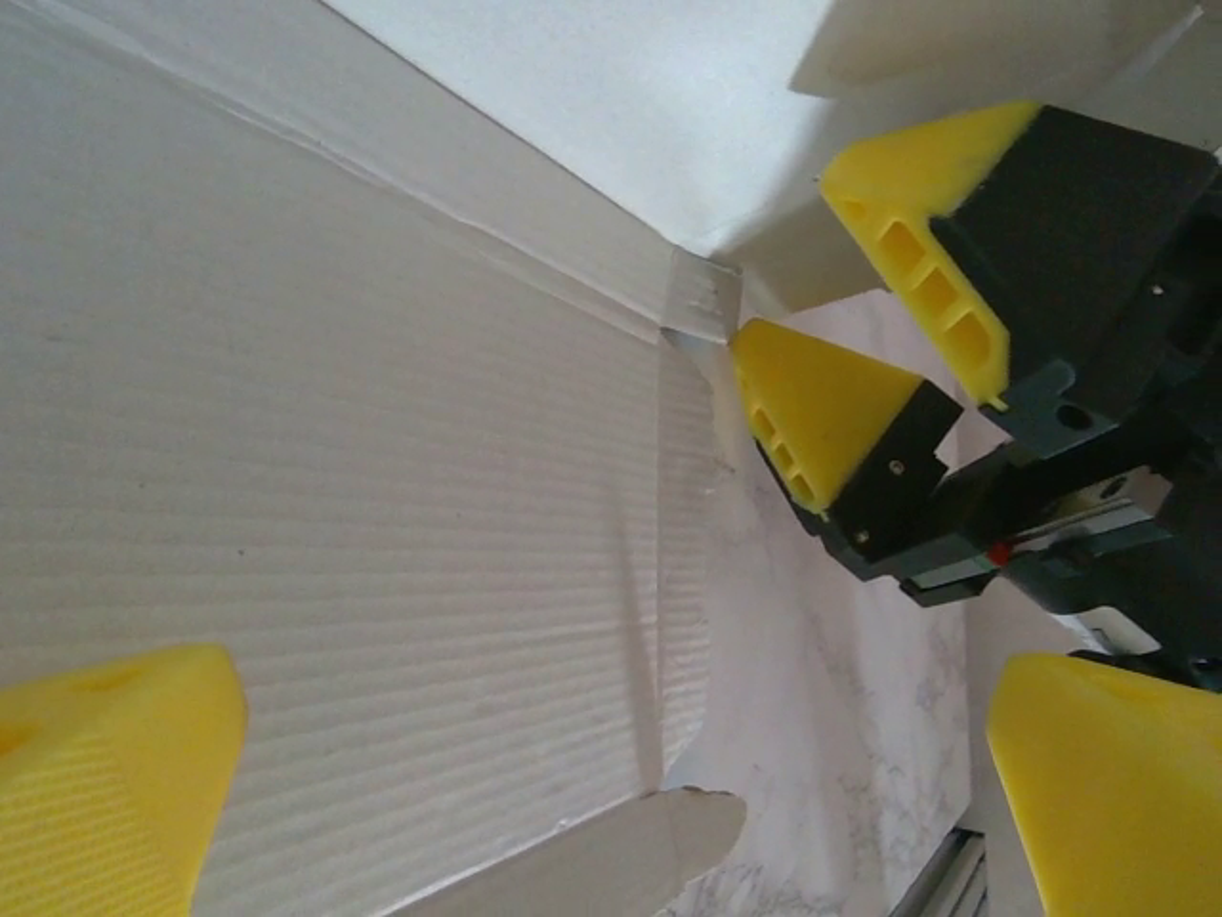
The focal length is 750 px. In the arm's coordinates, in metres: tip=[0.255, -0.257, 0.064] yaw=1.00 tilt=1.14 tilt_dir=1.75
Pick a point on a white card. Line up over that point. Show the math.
White card: at (346, 480)
Where the gripper would land: (342, 657)
Gap right in the image ~ -0.002 m
Gap up in the image ~ 0.029 m
Image right, in the arm's axes = (cos(yaw), sin(yaw)) = (cos(1.00), sin(1.00)) = (0.540, 0.841)
Image up, in the arm's axes = (-sin(yaw), cos(yaw)) = (-0.841, 0.540)
Move = gap right * image right + gap up * image up = -0.002 * (0.540, 0.841) + 0.029 * (-0.841, 0.540) = (-0.025, 0.014) m
Target = tip + move = (0.255, -0.257) + (-0.025, 0.014) = (0.230, -0.243) m
Distance to move = sqrt((-0.025)**2 + 0.014**2) = 0.029 m
Lined up already (within 0.02 m)? 0.029 >= 0.02, so no
